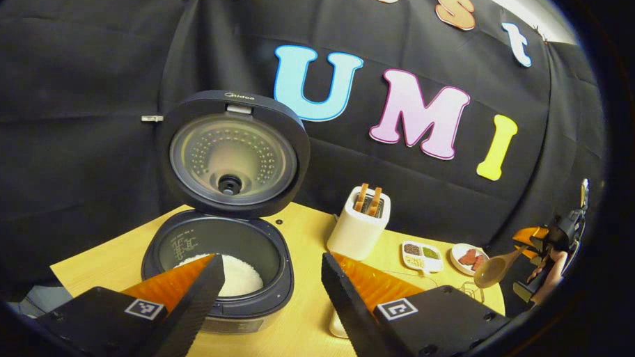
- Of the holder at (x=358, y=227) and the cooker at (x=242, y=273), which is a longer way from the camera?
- The holder.
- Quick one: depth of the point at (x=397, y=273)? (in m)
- 0.570 m.
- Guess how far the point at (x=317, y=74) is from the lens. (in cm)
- 73.0 cm.
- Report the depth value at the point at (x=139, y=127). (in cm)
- 68.8 cm.
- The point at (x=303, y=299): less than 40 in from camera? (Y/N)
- Y.
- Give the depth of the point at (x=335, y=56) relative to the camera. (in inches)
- 27.6 in.
